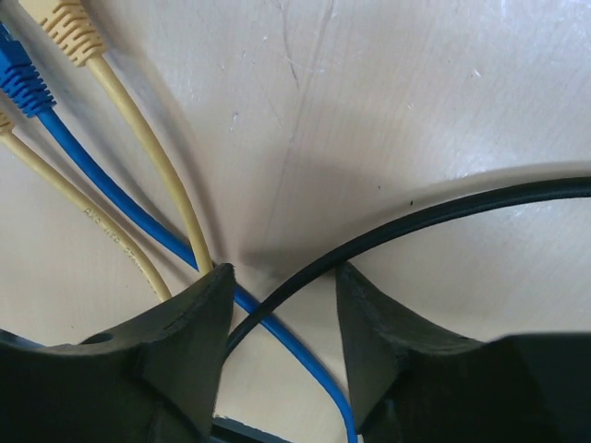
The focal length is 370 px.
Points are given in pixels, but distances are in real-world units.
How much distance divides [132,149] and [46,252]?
3.44 inches

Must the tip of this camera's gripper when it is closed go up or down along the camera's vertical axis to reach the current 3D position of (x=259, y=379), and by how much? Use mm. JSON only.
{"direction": "down", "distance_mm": 67}

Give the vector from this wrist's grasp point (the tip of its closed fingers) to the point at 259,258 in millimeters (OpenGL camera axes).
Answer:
(-12, 4, -10)

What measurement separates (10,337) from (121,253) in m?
0.13

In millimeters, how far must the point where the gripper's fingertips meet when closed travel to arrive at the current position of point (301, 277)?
9

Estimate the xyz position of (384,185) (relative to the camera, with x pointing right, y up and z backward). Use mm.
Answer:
(31, 14, -131)

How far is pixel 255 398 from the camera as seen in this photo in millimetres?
212

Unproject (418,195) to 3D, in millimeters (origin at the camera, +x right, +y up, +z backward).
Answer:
(43, 10, -131)

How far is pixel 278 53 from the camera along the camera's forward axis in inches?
4.58

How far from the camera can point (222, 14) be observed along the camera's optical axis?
114 mm

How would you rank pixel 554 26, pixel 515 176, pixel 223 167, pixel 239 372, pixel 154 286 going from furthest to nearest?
pixel 239 372 → pixel 154 286 → pixel 223 167 → pixel 515 176 → pixel 554 26

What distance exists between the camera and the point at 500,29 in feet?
0.33

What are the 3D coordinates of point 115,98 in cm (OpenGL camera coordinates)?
(-6.0, 4.2, -12.1)

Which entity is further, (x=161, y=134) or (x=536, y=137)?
(x=161, y=134)

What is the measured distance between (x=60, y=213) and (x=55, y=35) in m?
0.09

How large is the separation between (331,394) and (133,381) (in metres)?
0.15

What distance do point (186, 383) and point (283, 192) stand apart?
0.08 m

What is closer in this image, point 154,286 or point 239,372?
point 154,286

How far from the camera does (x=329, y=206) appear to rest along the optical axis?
0.14 meters

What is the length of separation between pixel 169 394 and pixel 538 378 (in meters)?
0.06

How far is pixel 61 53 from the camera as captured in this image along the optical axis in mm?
130

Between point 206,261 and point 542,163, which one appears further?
point 206,261

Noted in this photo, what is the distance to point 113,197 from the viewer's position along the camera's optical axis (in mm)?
143

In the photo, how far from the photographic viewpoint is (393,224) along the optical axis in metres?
0.13

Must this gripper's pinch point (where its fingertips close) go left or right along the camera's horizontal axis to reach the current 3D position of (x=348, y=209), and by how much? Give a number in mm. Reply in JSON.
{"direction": "right", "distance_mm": 25}

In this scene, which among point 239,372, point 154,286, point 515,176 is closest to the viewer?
point 515,176

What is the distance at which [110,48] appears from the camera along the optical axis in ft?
0.41
